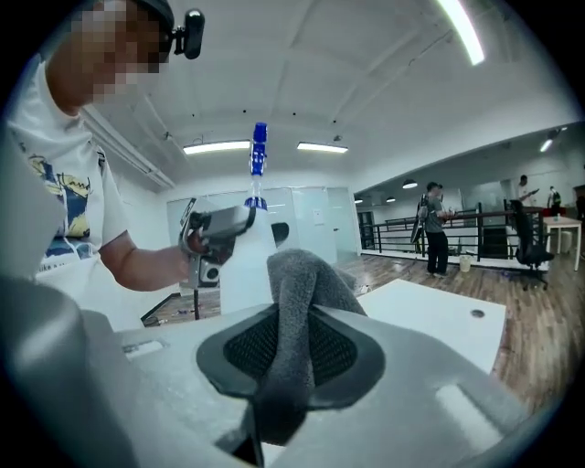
Give me the range from the camera to point column 215, row 152.
A) 1.7 metres
B) 3.0 metres
B
Which of these two is further from the camera: point column 194, row 190, point column 273, row 168?
A) point column 273, row 168
B) point column 194, row 190
A
Do you think point column 195, row 265 or point column 303, row 220 is closer to the camera?
A) point column 303, row 220
B) point column 195, row 265
B
